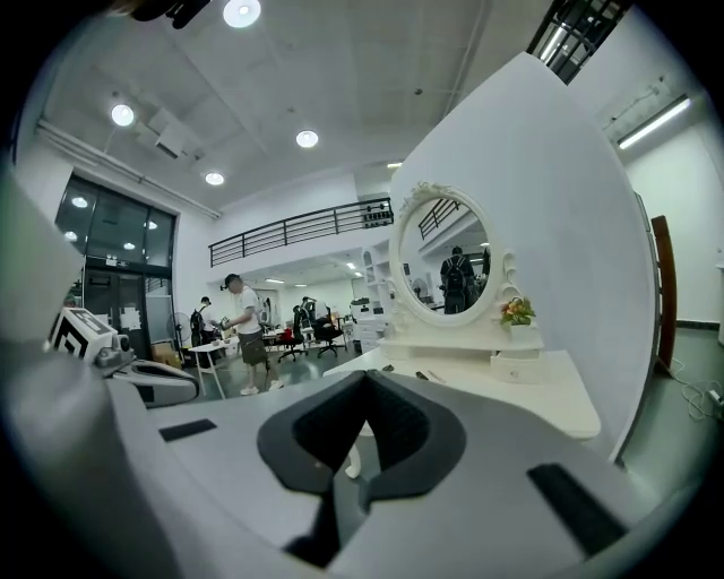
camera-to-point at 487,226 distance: 1.9 ft
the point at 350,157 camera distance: 13.4 ft
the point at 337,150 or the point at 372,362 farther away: the point at 337,150
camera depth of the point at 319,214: 14.5 ft
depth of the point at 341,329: 12.0 ft
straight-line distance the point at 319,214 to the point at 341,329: 10.3 ft
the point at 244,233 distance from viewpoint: 14.5 ft
